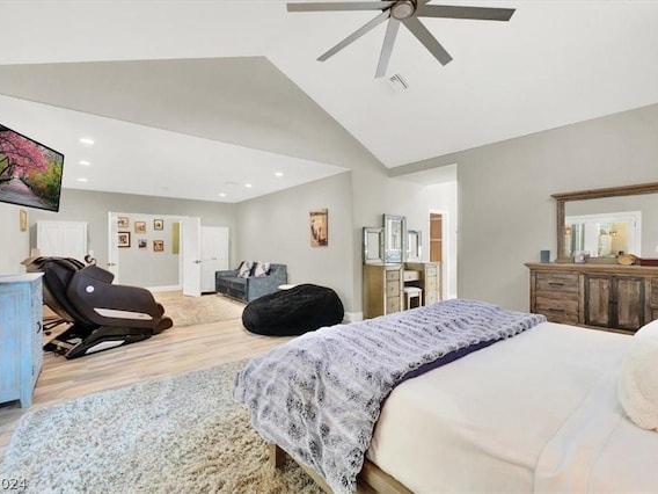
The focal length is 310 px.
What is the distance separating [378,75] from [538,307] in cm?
297

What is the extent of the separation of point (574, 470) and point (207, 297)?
7.67 meters

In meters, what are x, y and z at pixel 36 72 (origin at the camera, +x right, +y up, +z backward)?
(-2.76, 1.65, -2.85)

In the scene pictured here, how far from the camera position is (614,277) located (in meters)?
2.95

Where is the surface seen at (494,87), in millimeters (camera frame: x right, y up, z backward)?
(1854, 1793, -3453)

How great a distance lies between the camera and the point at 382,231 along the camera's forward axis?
17.8 ft

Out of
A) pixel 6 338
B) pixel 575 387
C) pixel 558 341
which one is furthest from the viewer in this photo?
pixel 6 338

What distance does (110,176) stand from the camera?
5.65 m

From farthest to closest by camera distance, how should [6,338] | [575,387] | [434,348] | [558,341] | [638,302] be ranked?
1. [638,302]
2. [6,338]
3. [558,341]
4. [434,348]
5. [575,387]

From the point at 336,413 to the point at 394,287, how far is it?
3.95 meters

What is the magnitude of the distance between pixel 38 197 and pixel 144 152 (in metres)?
1.60

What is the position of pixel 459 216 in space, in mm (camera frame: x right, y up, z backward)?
(1935, 459, -4562)

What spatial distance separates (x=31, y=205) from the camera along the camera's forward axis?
2922 millimetres

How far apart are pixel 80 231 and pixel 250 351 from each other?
562 cm

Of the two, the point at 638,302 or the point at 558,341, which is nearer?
the point at 558,341

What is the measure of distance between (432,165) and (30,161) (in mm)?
4930

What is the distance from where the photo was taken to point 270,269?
6903 millimetres

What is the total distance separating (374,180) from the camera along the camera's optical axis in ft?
17.7

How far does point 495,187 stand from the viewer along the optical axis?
4168 millimetres

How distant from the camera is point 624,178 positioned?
3.21 metres

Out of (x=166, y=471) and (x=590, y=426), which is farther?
(x=166, y=471)

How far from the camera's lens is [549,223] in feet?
12.1

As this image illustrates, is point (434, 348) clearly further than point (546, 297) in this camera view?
No
